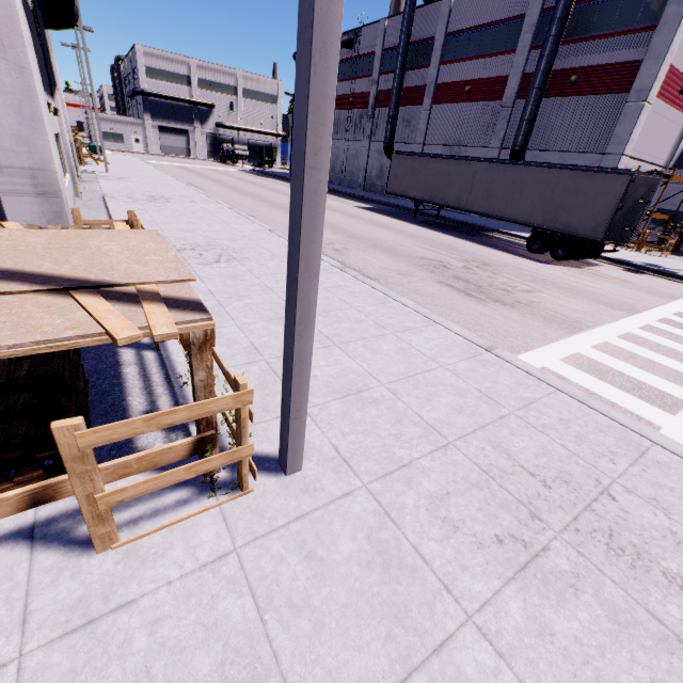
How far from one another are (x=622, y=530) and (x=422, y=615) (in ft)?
7.25

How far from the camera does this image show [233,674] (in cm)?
200

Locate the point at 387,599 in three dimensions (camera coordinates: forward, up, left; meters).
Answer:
(2.45, -1.85, -0.33)

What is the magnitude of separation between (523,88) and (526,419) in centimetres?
2828

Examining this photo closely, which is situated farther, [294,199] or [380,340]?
[380,340]

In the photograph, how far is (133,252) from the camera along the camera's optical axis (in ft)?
11.3

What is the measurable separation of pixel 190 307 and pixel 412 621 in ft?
8.97

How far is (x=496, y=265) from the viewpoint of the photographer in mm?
13844

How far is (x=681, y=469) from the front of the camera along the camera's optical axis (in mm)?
4023

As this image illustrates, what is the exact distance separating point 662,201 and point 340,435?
3229 centimetres

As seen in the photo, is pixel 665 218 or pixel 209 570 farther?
pixel 665 218

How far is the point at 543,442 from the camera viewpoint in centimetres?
416

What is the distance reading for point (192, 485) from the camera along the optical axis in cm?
308

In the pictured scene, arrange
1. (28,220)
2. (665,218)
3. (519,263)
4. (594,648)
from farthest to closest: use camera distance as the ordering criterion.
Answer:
(665,218) > (519,263) > (28,220) > (594,648)

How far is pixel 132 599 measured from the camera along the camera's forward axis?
2271mm

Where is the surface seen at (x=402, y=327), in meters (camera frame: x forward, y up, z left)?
(6.69, 0.28, -1.20)

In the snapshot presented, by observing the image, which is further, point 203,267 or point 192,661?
point 203,267

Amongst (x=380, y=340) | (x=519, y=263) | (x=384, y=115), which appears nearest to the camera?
(x=380, y=340)

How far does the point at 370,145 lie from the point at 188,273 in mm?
39737

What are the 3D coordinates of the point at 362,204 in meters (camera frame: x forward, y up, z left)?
(28.33, 11.38, -1.73)

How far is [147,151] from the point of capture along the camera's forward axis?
6000 cm

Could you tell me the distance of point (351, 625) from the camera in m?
2.28

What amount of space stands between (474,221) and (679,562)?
24.9 m
